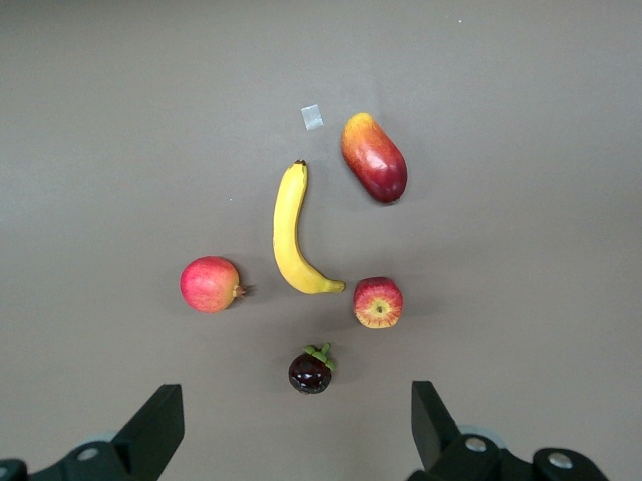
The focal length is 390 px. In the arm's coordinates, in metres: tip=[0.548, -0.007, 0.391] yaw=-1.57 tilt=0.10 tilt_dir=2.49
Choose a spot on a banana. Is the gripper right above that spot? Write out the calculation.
Banana: pixel (304, 278)
Where the gripper would land: (333, 241)
Error right in the image ≈ -0.040 m
Error up in the image ≈ -0.044 m
Image right, in the arm's axes = (cos(yaw), sin(yaw)) = (cos(-1.57), sin(-1.57)) = (0.001, -1.000)
Image up, in the arm's axes = (-sin(yaw), cos(yaw)) = (1.000, 0.001)
Move = error right * image right + error up * image up = -0.040 * (0.001, -1.000) + (-0.044) * (1.000, 0.001) = (-0.044, 0.040) m
Goal = tip + move = (0.548, -0.007) + (-0.044, 0.040) = (0.504, 0.033) m
Distance to move = sqrt((-0.044)^2 + 0.040^2) = 0.059 m
Lined up (within 0.02 m)? 0.059 >= 0.02, so no
